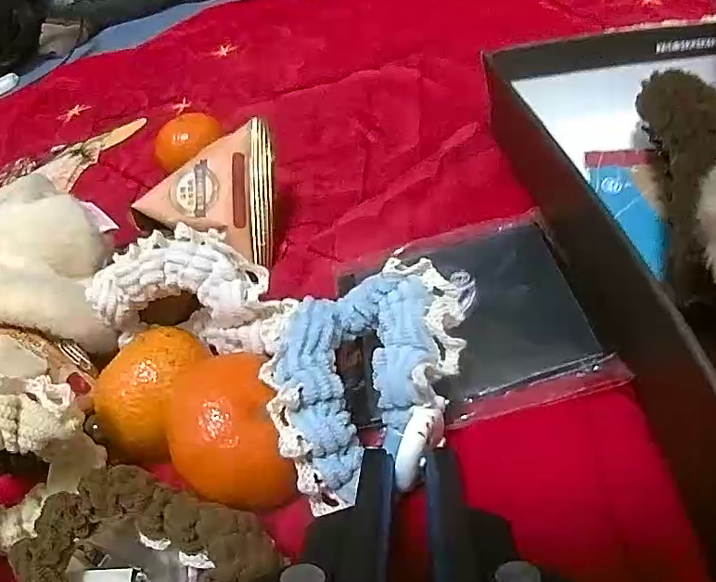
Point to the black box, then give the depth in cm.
(643, 284), 11.1 cm

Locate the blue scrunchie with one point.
(355, 377)

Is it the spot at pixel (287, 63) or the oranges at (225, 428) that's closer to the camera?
The oranges at (225, 428)

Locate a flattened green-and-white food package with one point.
No flattened green-and-white food package in view

